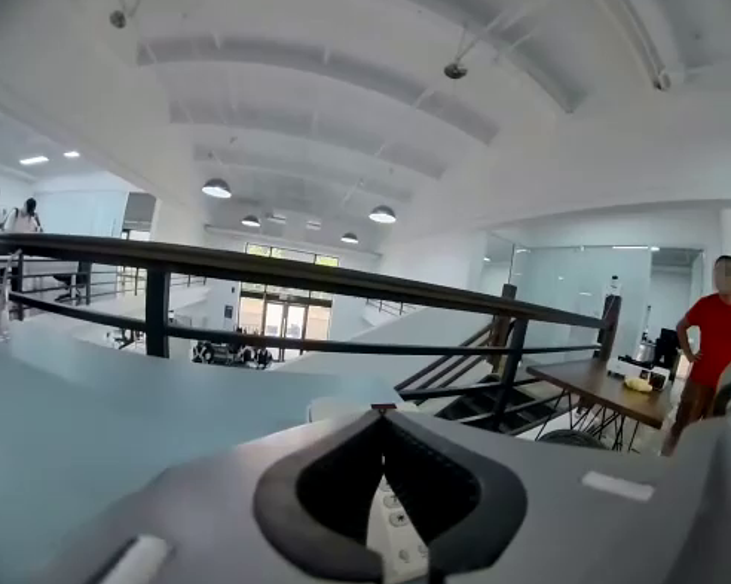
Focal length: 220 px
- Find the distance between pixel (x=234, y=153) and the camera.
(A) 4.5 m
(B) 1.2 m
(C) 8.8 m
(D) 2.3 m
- (A)
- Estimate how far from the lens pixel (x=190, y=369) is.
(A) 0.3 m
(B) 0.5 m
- (B)
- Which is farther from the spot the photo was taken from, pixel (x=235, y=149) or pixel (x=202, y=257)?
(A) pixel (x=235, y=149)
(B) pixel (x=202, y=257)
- (A)
